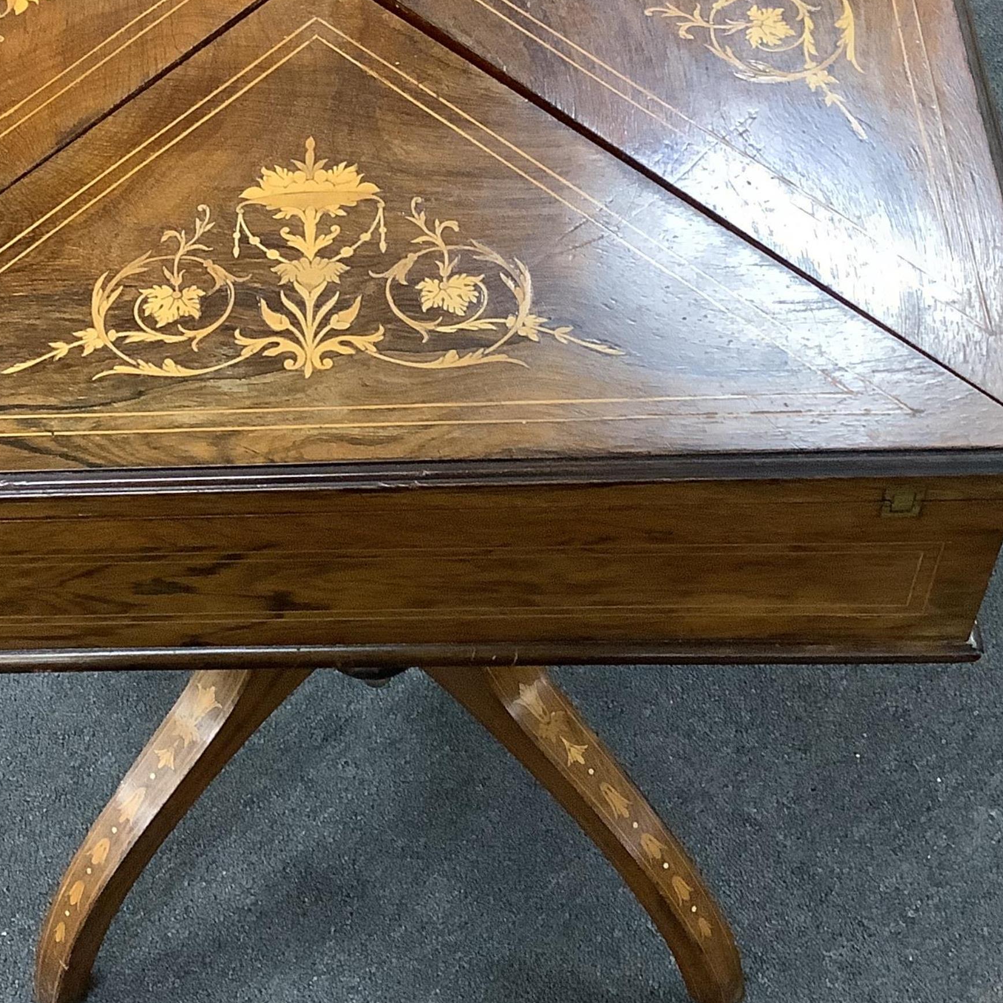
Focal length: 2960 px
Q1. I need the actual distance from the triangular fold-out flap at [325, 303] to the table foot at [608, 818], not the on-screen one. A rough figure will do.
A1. About 32 cm

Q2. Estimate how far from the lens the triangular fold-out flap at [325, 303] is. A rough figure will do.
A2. About 121 cm

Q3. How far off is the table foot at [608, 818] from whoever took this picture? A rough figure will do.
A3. About 137 cm

